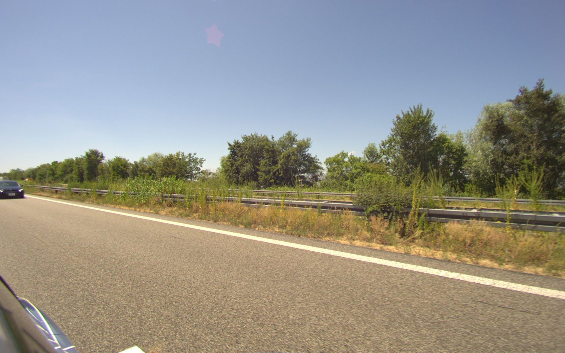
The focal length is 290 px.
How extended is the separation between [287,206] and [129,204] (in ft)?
39.5

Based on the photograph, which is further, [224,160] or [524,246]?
[224,160]

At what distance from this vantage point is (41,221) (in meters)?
10.8

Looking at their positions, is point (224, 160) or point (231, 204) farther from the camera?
point (224, 160)

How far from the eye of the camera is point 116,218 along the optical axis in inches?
445

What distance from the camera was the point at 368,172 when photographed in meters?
32.0

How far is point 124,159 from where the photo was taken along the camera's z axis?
79035 millimetres

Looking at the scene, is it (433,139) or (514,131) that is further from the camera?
(433,139)

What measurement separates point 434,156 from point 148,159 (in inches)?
2651

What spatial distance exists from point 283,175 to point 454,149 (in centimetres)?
1970

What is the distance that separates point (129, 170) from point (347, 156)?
65972 millimetres

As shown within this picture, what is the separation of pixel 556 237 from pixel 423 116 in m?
24.5

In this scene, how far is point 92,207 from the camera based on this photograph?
15828mm

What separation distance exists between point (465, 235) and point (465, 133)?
92.5 feet

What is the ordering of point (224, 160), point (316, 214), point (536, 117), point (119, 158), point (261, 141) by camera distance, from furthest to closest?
1. point (119, 158)
2. point (224, 160)
3. point (261, 141)
4. point (536, 117)
5. point (316, 214)

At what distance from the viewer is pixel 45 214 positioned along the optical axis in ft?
42.9

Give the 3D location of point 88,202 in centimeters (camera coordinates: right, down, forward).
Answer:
(-1256, 174, 1944)

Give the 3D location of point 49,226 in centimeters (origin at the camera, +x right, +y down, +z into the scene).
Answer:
(-744, 160, 955)

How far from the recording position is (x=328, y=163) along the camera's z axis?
36160mm

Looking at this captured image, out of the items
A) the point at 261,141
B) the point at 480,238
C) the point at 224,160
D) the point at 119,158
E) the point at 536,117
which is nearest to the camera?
the point at 480,238

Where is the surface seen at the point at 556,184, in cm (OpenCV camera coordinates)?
(2289, 68, 2417)

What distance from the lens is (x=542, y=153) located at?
21826 millimetres

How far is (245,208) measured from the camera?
1050cm
